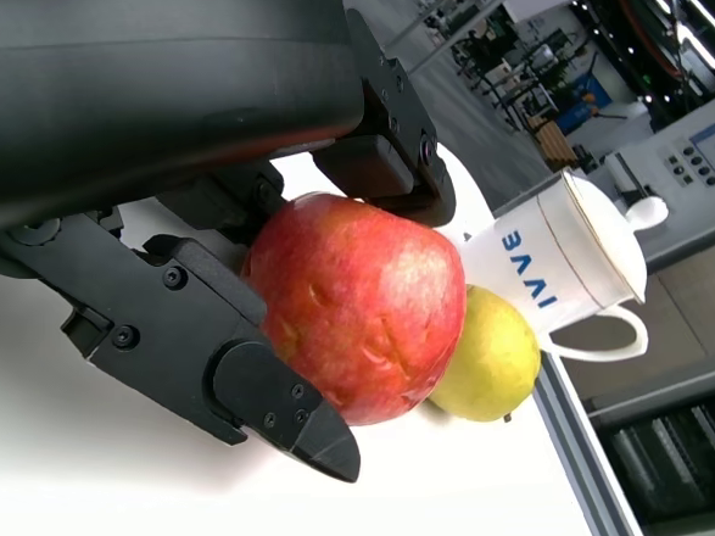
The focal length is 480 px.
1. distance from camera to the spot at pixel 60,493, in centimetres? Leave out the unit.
11.3
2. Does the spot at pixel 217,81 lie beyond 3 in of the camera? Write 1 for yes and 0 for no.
0
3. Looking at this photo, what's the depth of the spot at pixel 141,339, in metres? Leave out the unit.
0.087
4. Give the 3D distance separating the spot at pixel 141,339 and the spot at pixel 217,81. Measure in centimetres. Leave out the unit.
4.9
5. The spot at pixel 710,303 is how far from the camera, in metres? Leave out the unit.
2.597
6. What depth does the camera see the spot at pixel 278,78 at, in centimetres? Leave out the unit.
7.4
